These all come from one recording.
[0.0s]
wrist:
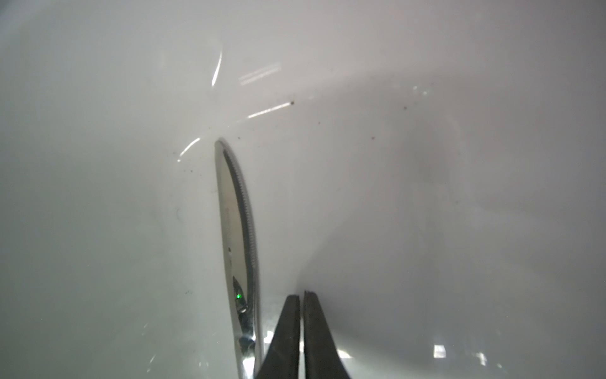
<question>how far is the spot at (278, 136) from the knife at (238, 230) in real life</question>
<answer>4.7 centimeters</answer>
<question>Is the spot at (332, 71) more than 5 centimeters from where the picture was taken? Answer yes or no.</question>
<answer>yes</answer>
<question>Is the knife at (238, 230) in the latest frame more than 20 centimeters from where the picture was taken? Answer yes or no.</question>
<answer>no</answer>
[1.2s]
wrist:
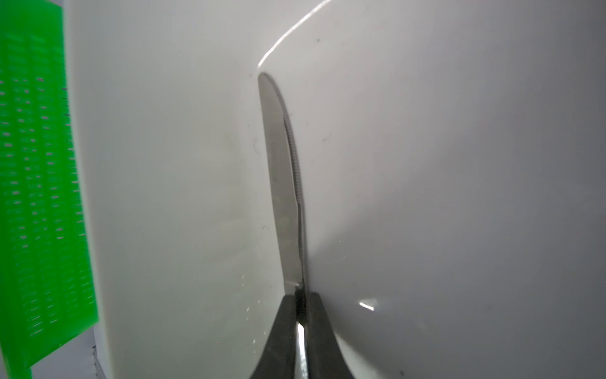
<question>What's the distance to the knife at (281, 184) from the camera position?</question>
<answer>9.9 centimeters</answer>
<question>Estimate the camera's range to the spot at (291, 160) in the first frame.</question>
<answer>9.3 centimeters</answer>
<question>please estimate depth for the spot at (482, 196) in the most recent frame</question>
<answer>5.7 centimeters</answer>
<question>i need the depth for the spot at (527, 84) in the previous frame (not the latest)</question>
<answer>6.3 centimeters</answer>
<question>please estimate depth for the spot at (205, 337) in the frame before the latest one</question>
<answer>11.3 centimeters</answer>
